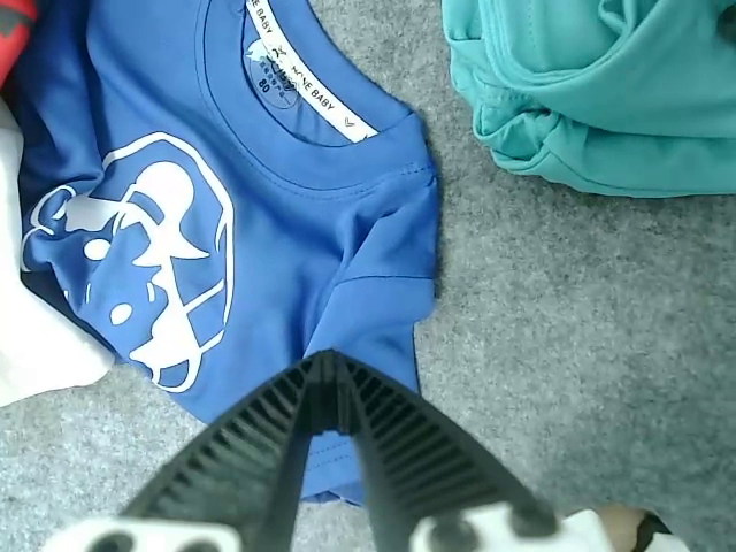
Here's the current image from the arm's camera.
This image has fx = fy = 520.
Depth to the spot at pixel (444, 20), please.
Looks like 20 cm.
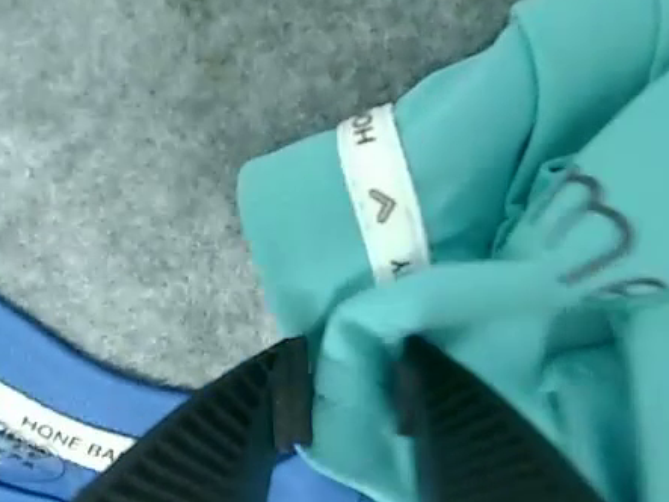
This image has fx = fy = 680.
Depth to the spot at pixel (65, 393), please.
Looks like 15 cm.
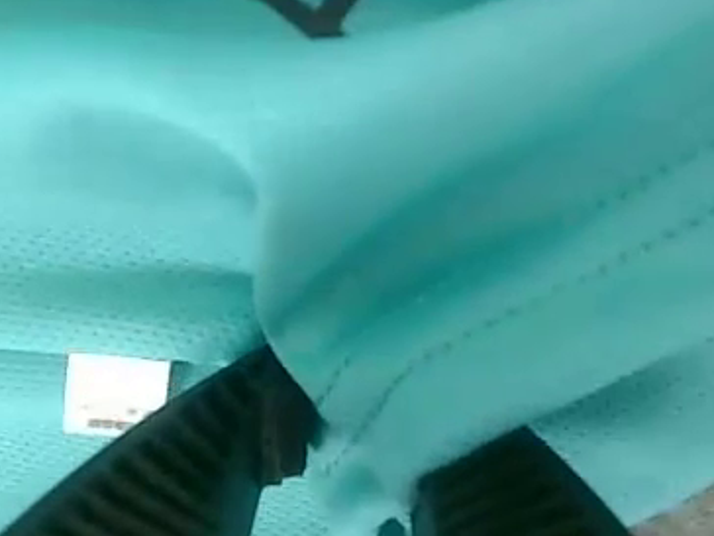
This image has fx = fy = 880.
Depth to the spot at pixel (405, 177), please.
Looks like 11 cm.
